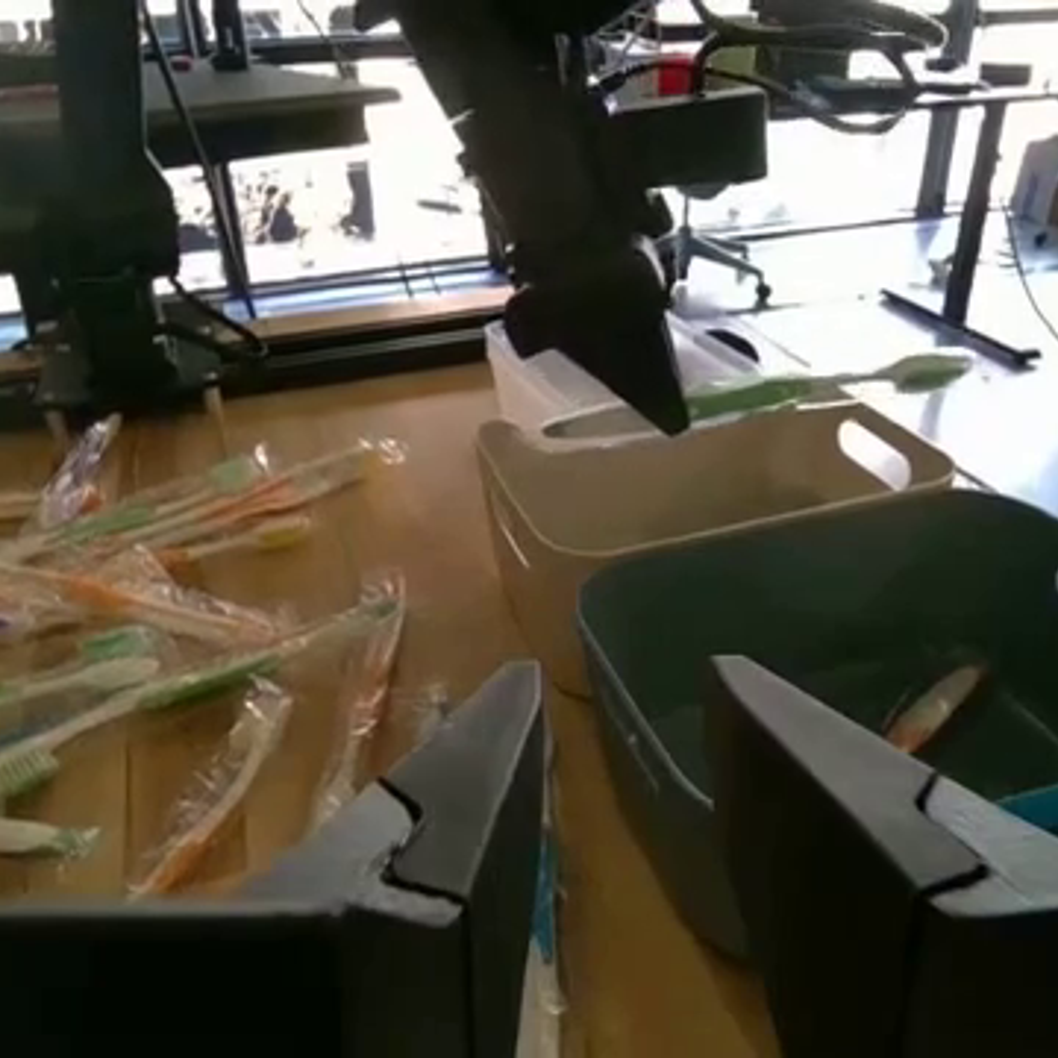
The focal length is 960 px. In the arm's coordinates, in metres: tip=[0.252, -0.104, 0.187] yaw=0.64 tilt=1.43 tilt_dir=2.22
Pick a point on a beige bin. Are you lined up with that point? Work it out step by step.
Beige bin: pixel (592, 501)
Spot straight below the gripper: below the picture
Gap right in the picture ≈ 0.006 m
Gap up in the picture ≈ 0.366 m
Picture right, in the arm's axes = (cos(yaw), sin(yaw)) = (cos(0.64), sin(0.64)) = (0.802, 0.597)
Picture up, in the arm's axes = (-sin(yaw), cos(yaw)) = (-0.597, 0.802)
Move = gap right × picture right + gap up × picture up = 0.006 × (0.802, 0.597) + 0.366 × (-0.597, 0.802) = (-0.214, 0.297) m
Goal = tip + move = (0.252, -0.104) + (-0.214, 0.297) = (0.038, 0.193) m
Distance to move = √((-0.214)² + 0.297²) = 0.366 m
Lined up (within 0.02 m)? 0.366 ≥ 0.02, so no
